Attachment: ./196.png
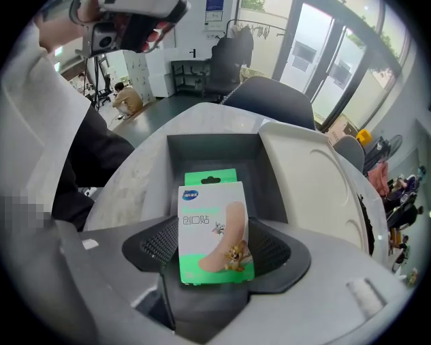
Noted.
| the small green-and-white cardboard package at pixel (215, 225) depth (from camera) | 9.4 cm. |
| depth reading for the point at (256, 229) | 7.8 cm. |
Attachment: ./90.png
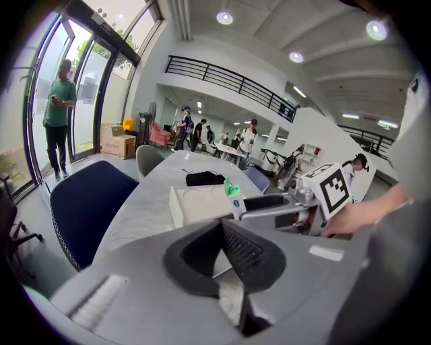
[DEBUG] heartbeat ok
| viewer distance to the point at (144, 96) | 226.4 cm. |
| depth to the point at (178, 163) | 68.9 cm. |
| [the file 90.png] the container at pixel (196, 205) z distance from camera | 27.7 cm. |
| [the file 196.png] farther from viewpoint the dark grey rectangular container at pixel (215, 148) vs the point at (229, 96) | The point at (229, 96). |
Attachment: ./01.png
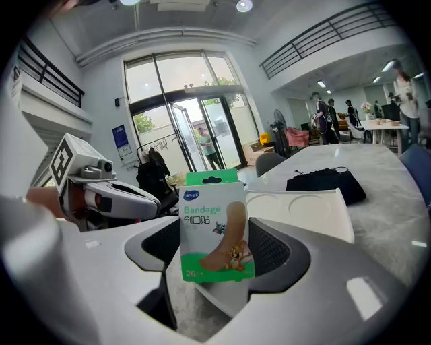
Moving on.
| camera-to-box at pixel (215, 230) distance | 10.2 cm. |
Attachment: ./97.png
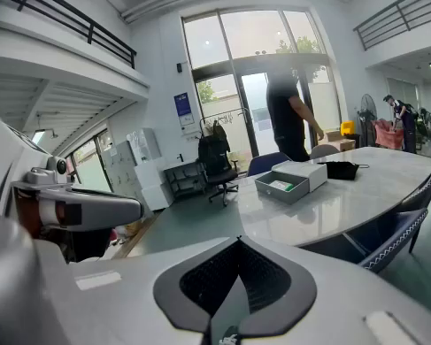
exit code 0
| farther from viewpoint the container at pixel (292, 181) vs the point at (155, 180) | The point at (155, 180). |
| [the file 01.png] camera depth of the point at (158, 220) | 8.7 cm. |
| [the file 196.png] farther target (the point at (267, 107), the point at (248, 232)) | The point at (267, 107). |
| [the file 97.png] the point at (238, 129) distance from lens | 278.5 cm. |
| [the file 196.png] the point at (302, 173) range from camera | 8.8 cm. |
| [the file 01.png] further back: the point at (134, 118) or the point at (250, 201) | The point at (134, 118). |
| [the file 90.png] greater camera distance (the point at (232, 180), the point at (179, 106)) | The point at (179, 106). |
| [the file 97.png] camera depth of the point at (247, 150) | 289.5 cm. |
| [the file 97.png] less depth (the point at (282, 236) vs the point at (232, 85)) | The point at (282, 236). |
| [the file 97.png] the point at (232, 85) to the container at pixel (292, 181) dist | 290.6 cm. |
